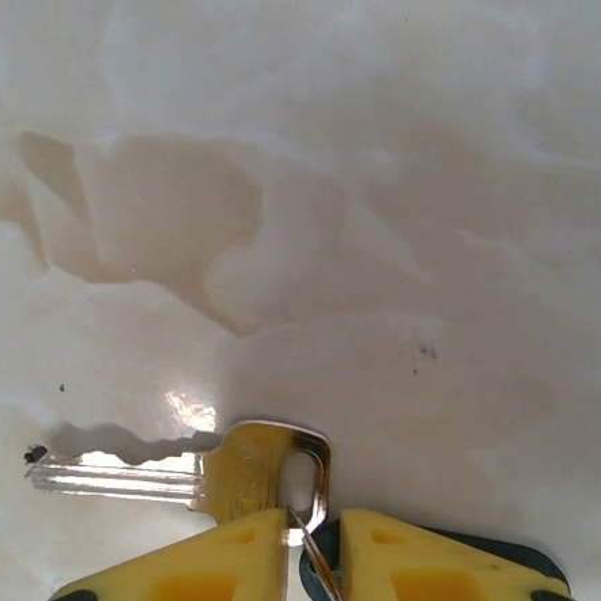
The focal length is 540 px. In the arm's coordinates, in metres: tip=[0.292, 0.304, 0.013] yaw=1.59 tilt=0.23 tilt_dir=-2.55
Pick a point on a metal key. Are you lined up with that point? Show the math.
Metal key: pixel (231, 482)
Where the gripper would land: (317, 522)
Error right in the picture ≈ -0.015 m
Error up in the picture ≈ 0.006 m
Picture right, in the arm's axes = (cos(yaw), sin(yaw)) = (cos(1.59), sin(1.59)) = (-0.019, 1.000)
Picture up, in the arm's axes = (-sin(yaw), cos(yaw)) = (-1.000, -0.019)
Move = error right × picture right + error up × picture up = -0.015 × (-0.019, 1.000) + 0.006 × (-1.000, -0.019) = (-0.006, -0.015) m
Target = tip + move = (0.292, 0.304) + (-0.006, -0.015) = (0.286, 0.289) m
Distance to move = √((-0.006)² + (-0.015)²) = 0.016 m
Lined up (within 0.02 m)? 0.016 < 0.02, so yes
